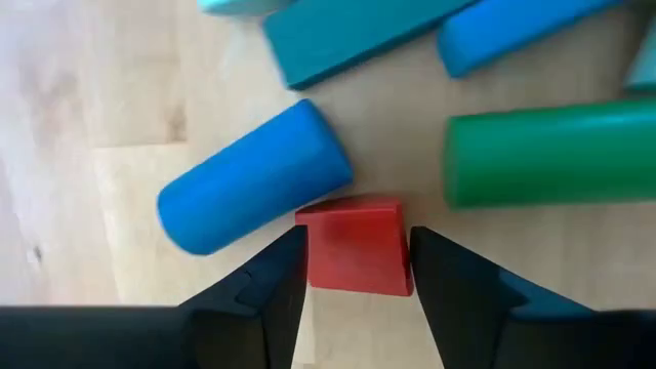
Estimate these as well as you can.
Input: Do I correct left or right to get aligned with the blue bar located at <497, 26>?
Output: Right
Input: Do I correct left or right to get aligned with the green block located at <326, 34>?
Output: Left
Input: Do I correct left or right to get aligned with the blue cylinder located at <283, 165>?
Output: Left
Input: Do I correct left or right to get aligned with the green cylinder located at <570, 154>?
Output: Right
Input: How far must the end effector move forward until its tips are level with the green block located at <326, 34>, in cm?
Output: 1.7 cm
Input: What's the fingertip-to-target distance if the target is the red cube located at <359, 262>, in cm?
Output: 0.6 cm
